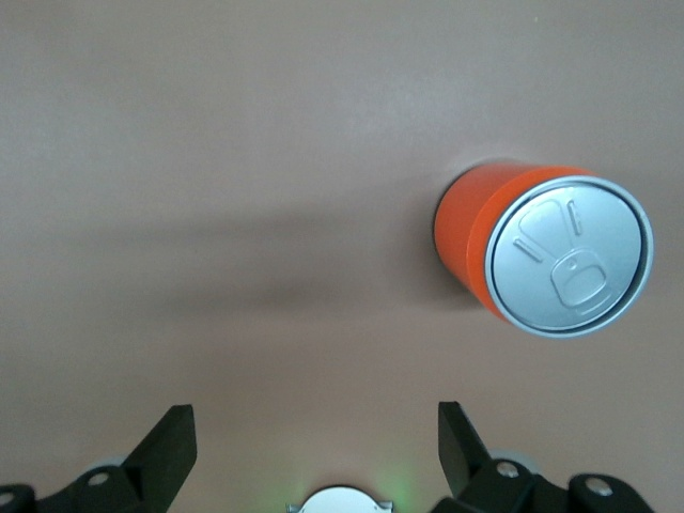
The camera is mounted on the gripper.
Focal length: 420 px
How far off is the orange can from the fingertips in each gripper direction? Answer in a sentence.
The end effector reaches the orange can with its fingertips after moving 212 mm to the right, 47 mm up and 241 mm forward.
